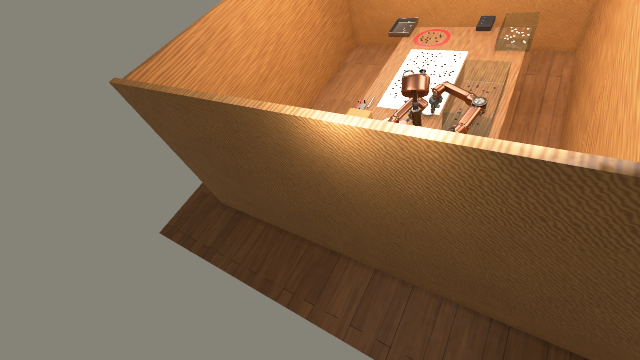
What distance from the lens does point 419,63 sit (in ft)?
10.383

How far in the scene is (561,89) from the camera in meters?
3.429

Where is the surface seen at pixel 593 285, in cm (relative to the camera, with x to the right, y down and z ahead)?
(124.3, 48.0, 134.5)

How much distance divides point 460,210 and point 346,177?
0.611 m

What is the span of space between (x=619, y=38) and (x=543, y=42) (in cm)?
219.1

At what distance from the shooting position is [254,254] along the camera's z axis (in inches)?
124.40

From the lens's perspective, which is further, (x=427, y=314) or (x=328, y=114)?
(x=427, y=314)

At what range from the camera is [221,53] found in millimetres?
2991

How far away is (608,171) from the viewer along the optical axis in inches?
35.02

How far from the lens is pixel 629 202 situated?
93.4 cm

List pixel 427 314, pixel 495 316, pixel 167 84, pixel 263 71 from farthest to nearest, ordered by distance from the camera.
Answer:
pixel 263 71 → pixel 167 84 → pixel 427 314 → pixel 495 316

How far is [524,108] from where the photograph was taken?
340.2 cm

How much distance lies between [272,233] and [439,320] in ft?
5.943

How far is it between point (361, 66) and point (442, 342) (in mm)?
3999

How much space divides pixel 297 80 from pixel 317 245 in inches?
92.06

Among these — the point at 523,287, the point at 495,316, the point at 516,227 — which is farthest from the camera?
the point at 495,316

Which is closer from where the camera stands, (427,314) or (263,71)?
(427,314)

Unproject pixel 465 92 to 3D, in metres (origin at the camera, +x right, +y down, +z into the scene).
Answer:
(1.085, -0.652, 2.206)

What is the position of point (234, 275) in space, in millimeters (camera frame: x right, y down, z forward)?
(-887, 990, 3068)

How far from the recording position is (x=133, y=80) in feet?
7.795

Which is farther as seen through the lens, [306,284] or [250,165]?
[306,284]

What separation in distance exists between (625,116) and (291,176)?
1847mm

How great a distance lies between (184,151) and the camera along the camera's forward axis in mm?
2834
